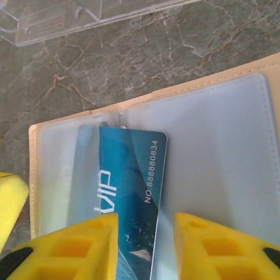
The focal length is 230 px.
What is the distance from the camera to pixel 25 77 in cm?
18.3

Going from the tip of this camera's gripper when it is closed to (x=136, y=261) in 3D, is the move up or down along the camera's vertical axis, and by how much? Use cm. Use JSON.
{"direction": "down", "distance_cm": 1.8}

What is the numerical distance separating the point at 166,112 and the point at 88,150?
4.9 cm

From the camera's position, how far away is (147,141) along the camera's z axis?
0.10 meters

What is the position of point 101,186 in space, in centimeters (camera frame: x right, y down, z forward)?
(-1.8, 2.2, 11.1)

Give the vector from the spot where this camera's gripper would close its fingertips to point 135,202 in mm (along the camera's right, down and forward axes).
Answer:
(-5, -7, 7)

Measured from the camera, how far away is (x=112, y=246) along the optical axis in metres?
0.08

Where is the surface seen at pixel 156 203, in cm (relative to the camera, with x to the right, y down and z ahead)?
(0.7, 2.7, 9.5)

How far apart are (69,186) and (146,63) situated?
81mm

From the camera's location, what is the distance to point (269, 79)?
0.255ft

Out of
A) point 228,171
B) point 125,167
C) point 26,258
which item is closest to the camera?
point 26,258

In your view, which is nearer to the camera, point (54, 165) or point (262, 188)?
point (262, 188)

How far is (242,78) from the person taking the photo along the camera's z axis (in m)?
0.08

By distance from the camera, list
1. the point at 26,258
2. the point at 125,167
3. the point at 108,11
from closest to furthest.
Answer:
1. the point at 26,258
2. the point at 125,167
3. the point at 108,11

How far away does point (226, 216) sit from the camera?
0.273 ft

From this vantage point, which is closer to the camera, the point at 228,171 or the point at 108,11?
the point at 228,171

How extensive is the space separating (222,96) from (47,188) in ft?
0.40

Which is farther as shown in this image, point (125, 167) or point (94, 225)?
point (125, 167)

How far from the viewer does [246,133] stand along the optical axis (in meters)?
0.08

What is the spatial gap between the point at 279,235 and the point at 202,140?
41mm

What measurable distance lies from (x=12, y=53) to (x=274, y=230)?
224 millimetres

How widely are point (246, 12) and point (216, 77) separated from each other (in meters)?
0.03

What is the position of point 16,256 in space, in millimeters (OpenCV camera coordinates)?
(-33, 31, 61)

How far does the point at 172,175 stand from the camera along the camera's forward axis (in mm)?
95

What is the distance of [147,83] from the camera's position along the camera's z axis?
0.375 ft

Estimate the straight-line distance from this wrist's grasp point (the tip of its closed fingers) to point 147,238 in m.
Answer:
0.008

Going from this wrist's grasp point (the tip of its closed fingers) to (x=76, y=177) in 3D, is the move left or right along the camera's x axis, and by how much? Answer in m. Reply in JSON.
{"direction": "left", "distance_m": 0.038}
